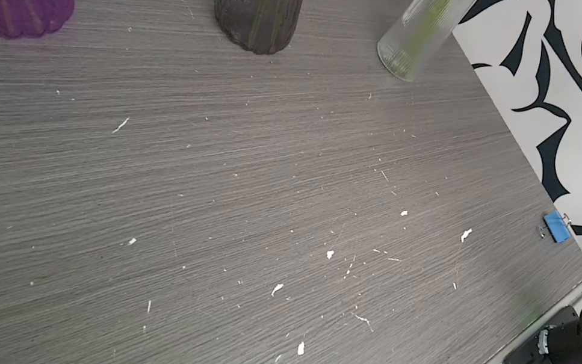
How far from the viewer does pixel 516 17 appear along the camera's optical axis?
801 mm

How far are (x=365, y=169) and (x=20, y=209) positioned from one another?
359 mm

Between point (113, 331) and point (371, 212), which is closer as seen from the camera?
point (113, 331)

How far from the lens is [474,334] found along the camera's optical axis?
47.1 cm

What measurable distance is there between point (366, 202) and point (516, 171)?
374 mm

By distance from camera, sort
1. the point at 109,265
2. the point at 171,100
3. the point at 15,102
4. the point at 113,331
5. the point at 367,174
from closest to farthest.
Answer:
the point at 113,331 < the point at 109,265 < the point at 15,102 < the point at 171,100 < the point at 367,174

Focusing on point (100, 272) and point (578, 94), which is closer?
point (100, 272)

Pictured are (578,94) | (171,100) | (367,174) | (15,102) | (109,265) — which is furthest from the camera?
(578,94)

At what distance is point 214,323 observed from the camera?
1.232 ft

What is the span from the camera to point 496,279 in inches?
21.11

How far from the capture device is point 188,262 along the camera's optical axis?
0.397m

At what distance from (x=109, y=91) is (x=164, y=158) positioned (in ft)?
0.277

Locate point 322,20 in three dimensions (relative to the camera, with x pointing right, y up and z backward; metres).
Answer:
(0.059, 0.243, -0.680)

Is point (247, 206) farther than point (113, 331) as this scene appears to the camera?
Yes

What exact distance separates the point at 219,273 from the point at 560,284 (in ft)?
1.795

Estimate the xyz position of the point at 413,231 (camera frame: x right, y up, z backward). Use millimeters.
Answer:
(167, -63, -522)

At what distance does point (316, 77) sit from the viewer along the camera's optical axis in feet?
1.981

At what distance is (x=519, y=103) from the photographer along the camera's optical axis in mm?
812

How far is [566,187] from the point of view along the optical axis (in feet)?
2.427

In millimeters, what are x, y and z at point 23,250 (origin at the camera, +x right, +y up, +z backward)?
(-199, -52, -359)

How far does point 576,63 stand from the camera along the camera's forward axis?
703mm

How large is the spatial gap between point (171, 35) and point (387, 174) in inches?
12.24

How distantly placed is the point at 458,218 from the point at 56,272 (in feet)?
1.572
